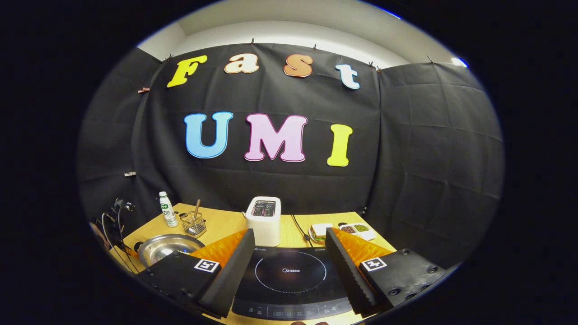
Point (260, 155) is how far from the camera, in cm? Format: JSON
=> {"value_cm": 84}
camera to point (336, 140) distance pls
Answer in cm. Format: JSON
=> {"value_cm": 89}
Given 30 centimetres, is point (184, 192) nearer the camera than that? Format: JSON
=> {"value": false}
